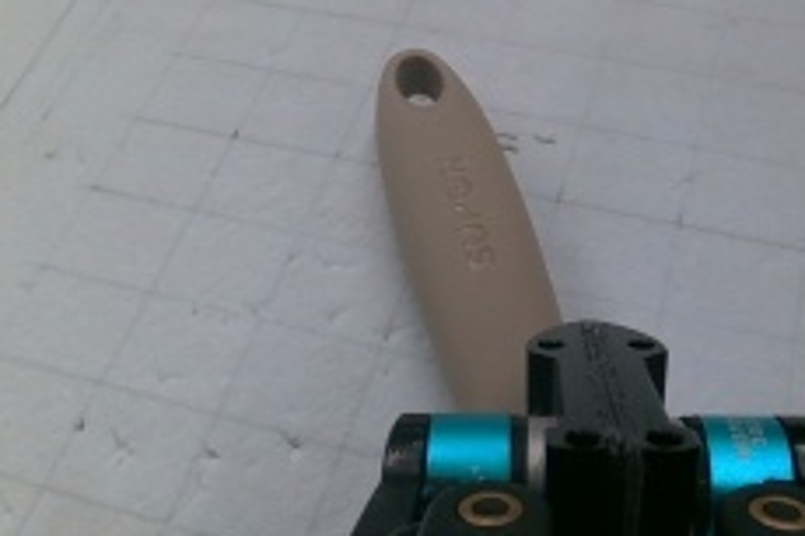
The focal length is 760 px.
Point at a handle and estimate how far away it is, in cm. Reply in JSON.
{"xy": [467, 236], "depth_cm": 12.0}
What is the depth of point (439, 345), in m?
0.117
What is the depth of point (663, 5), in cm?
17.1
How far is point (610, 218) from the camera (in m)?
0.146
